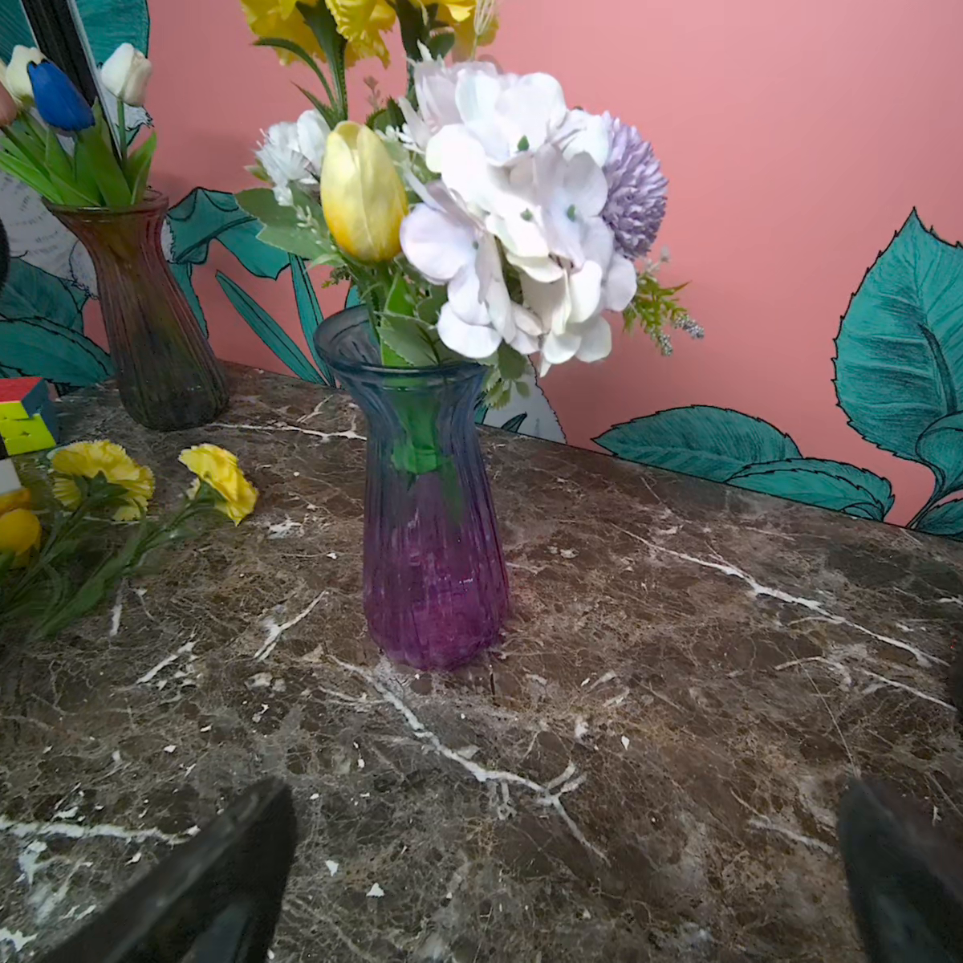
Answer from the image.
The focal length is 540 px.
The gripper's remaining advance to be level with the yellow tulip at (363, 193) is 16.4 cm.
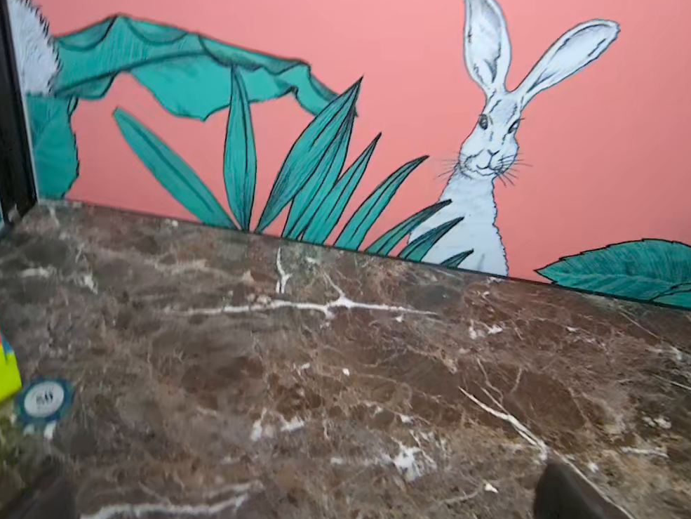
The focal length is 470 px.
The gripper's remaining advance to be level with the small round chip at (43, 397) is 19.5 cm.
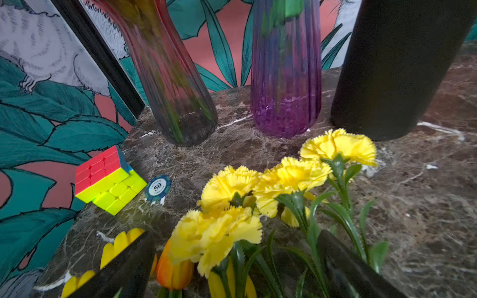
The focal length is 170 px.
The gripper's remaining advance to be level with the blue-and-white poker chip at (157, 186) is 12.9 cm.
